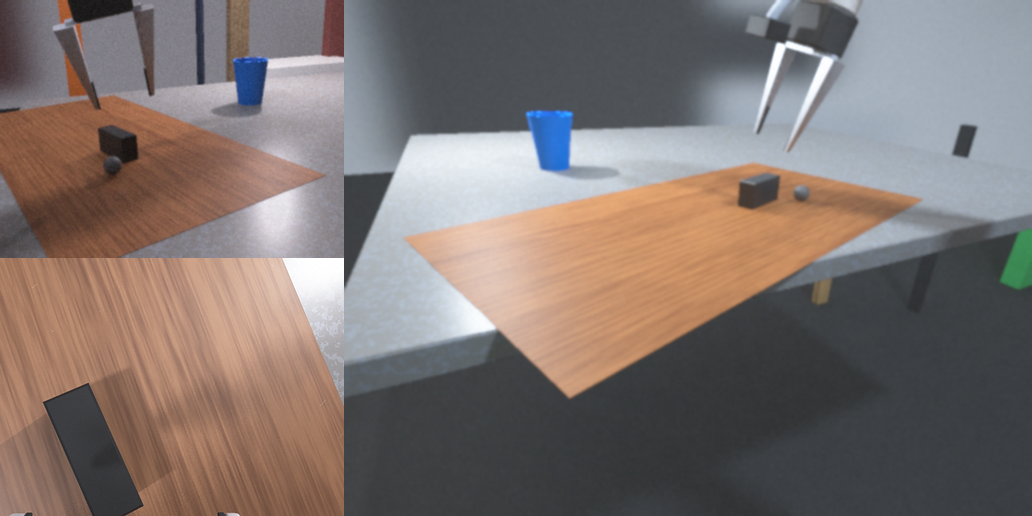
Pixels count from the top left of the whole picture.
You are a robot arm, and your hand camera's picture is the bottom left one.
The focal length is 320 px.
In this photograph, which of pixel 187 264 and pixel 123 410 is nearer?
pixel 123 410

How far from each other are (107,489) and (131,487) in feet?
0.042

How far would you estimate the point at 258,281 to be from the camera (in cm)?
24.8

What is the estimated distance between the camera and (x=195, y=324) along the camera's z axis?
23.3 centimetres

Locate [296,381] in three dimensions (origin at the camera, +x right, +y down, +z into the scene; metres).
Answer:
(0.092, -0.004, 0.242)

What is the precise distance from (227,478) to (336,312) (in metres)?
0.156

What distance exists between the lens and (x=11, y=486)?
196 mm

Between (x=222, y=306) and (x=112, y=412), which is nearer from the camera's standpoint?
(x=112, y=412)

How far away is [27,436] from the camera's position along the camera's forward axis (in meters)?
0.202

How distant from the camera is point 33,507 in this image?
197mm

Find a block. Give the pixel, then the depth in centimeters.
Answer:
[93, 453], 17.0 centimeters

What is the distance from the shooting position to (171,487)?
214 mm

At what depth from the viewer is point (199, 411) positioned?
0.225m

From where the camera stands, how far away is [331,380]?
248 millimetres

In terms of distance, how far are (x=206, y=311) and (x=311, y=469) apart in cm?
13.7

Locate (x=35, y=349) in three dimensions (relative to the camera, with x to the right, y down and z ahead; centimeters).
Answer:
(-9.0, -2.5, 21.0)

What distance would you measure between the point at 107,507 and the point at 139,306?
13.4cm
